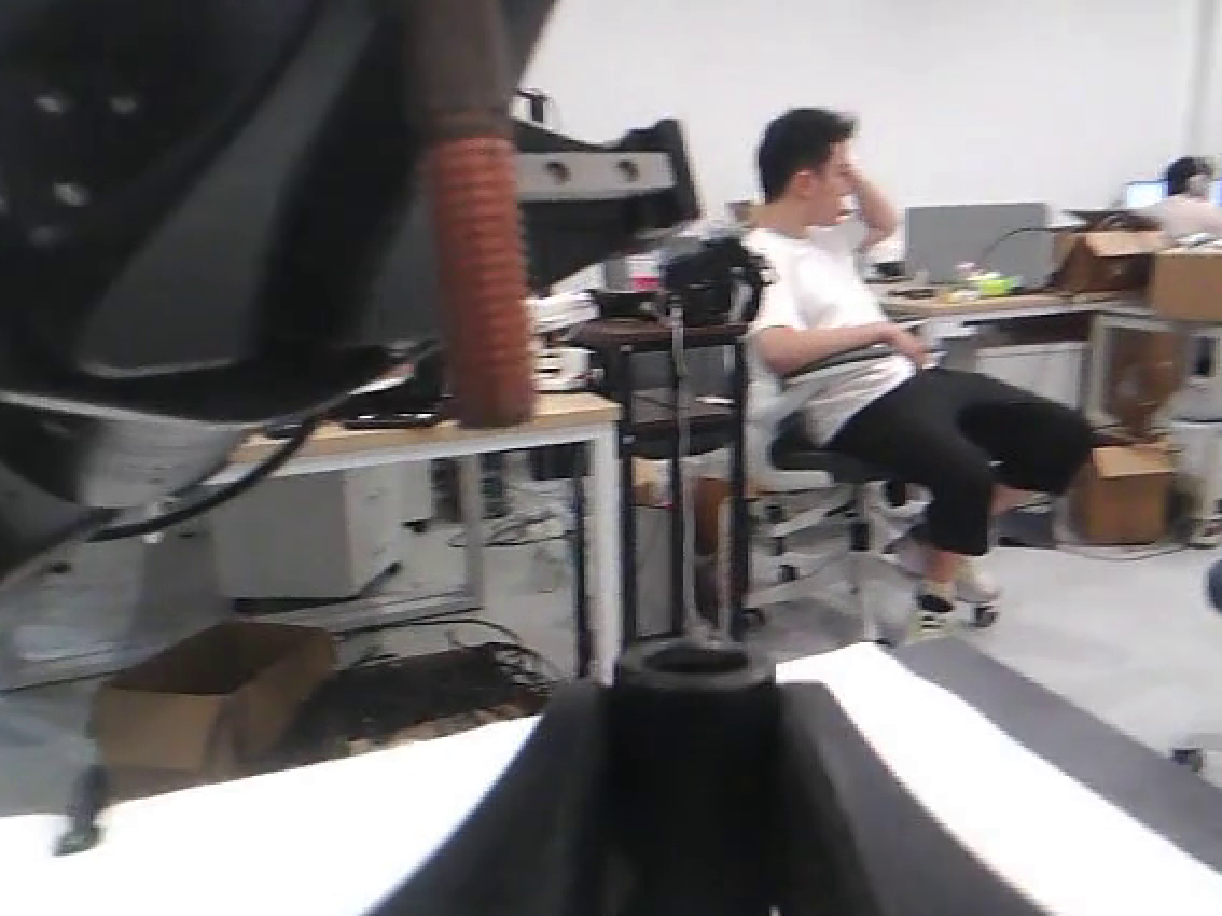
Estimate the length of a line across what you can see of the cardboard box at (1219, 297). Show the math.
True size ~ 19.8 cm
Opposite edges: (1219, 251), (1219, 322)
Apparent size = 322 - 251 = 71 px
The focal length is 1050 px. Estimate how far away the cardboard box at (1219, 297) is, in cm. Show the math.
Distance from the camera = focal length * true size / apparent size = 1050 * 19.8 / 71 = 292.8 cm
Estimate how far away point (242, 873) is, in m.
0.544
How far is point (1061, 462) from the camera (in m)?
2.303
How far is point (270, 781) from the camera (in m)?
0.633
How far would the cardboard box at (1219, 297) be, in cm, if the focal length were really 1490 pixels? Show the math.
Distance from the camera = focal length * true size / apparent size = 1490 * 19.8 / 71 = 415.5 cm
